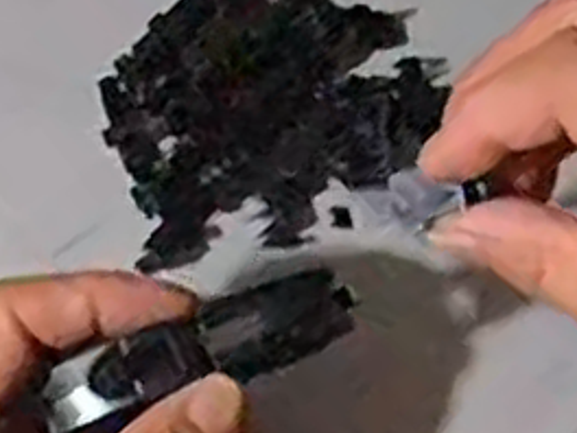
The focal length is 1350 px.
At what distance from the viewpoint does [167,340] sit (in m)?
0.308

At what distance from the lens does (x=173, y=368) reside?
30.8cm

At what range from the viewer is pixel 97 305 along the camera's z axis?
1.004 feet

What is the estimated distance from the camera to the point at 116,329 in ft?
1.007

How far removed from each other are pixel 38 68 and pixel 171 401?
5.73 inches

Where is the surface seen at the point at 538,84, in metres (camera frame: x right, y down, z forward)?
(0.050, -0.027, 0.281)

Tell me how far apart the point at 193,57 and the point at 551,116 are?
0.484 ft

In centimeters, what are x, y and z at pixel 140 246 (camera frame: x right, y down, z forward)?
(-4.2, 0.8, 38.6)

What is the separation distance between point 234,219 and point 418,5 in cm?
9.2

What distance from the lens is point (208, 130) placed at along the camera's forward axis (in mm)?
397

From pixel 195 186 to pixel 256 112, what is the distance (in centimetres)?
2.9

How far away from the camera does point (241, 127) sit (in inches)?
15.70

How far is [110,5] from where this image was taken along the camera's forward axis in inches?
16.20

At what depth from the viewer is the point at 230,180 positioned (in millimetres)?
395

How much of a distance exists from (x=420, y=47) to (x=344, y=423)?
0.118 meters

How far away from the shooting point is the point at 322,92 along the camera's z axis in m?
0.405

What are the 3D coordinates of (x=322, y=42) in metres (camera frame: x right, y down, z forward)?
(0.010, -0.052, 0.409)

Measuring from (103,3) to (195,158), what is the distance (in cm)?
5.9
